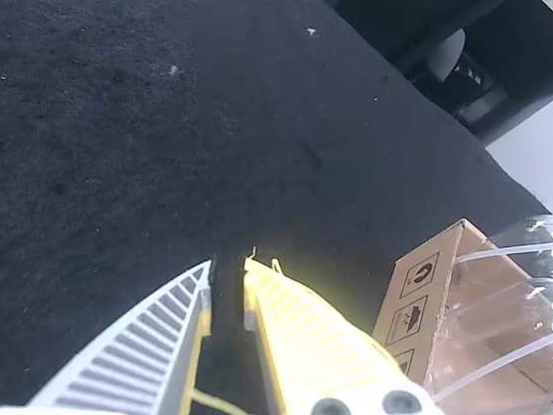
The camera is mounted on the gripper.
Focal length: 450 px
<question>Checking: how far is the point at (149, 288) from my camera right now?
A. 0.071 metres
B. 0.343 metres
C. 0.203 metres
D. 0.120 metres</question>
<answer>C</answer>
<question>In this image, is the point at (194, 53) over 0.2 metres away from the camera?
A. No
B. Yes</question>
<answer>B</answer>
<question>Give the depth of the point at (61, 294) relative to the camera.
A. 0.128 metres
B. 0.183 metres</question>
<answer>B</answer>
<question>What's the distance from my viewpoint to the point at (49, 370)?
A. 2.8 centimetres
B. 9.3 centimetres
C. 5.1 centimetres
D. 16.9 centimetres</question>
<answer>D</answer>
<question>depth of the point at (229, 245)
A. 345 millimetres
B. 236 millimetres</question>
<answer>B</answer>
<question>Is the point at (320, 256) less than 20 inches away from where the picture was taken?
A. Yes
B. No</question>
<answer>A</answer>
